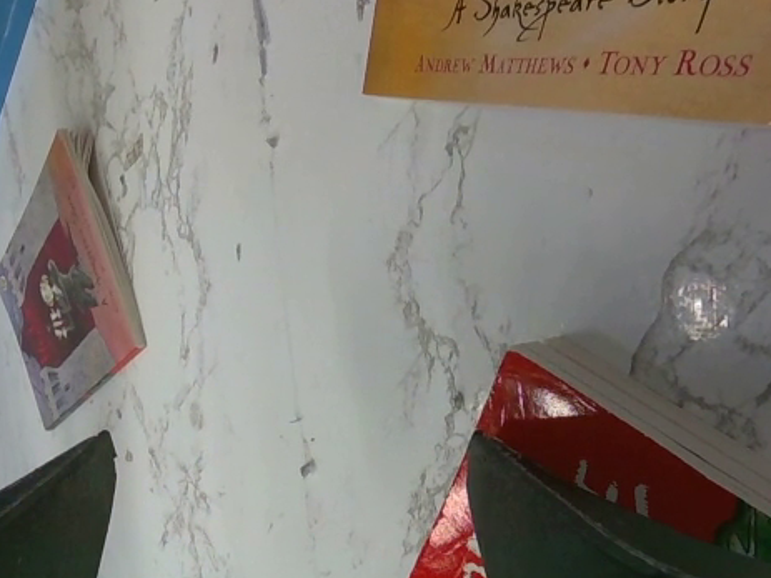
With only the camera's flash as light, would the orange-edged book located at <62, 280> receive less flash light than the red book located at <606, 435>?
Answer: yes
If a laser pointer's dot moved from the orange-edged book located at <62, 280> to the red book located at <606, 435> on a screen displaying this picture, would it travel left or right?
Answer: right
If the camera were focused on the orange-edged book located at <62, 280>, would switching to the red book located at <606, 435> mean focusing farther away?
Answer: no
If the camera photo were rotated 180 degrees, which side of the red book located at <606, 435> would the orange-edged book located at <62, 280> appear on: left or right?
Answer: right
To crop the red book located at <606, 435> out of the photo while keeping the orange-edged book located at <62, 280>, which edge should you trim from: bottom or top?
Answer: bottom
